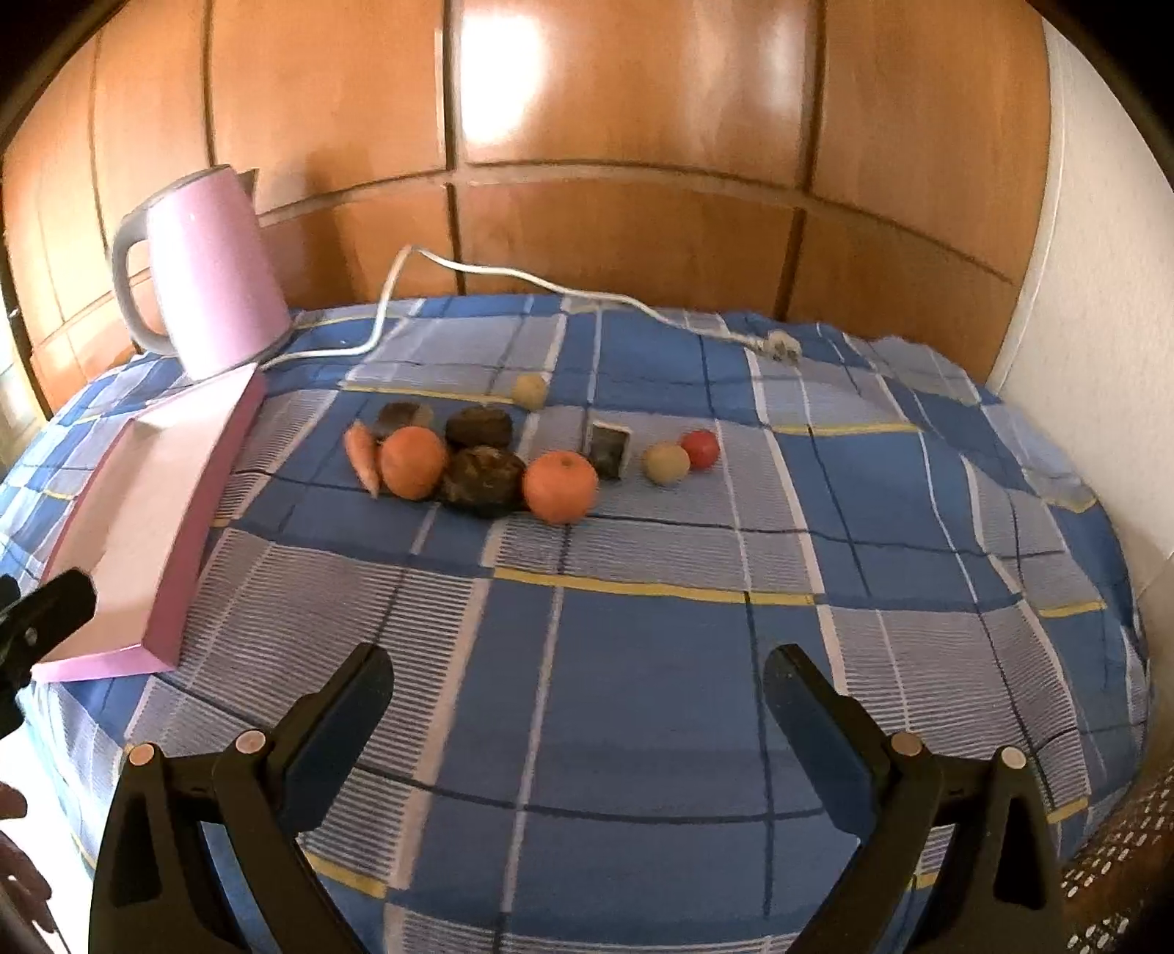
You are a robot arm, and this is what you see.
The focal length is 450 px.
which way does the red round fruit located at x=703, y=448 need to move to get to the small carrot? left or right?
left
Across the image, toward the small carrot, which way does the pale round fruit located at x=666, y=461 need to go? Left or right?
left
width of the pale round fruit located at x=666, y=461 more than 1 cm?
Yes.
